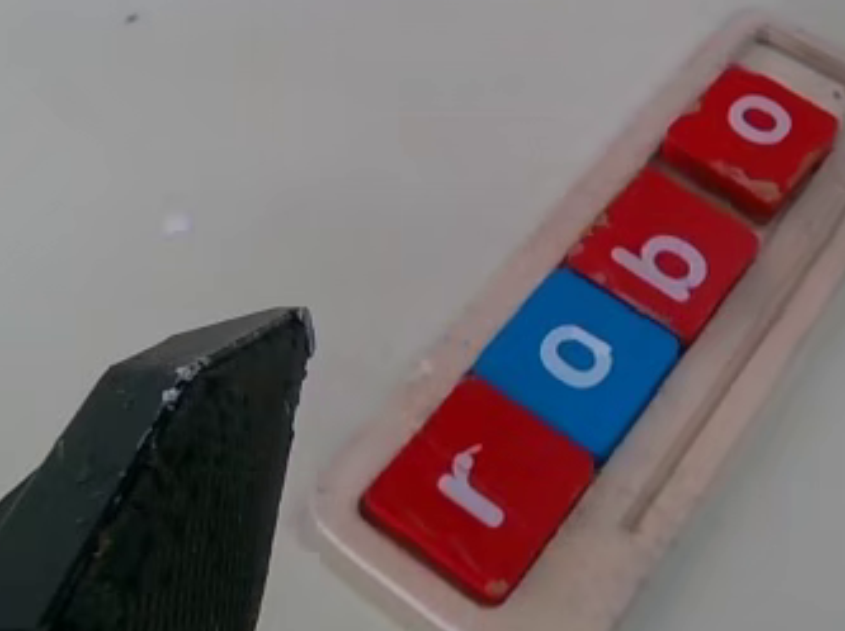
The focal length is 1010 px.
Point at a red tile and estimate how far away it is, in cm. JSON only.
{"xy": [475, 495], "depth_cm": 17.7}
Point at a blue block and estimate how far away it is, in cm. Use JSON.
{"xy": [577, 356], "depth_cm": 19.4}
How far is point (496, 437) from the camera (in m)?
0.183
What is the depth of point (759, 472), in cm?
19.4
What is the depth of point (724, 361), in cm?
20.3
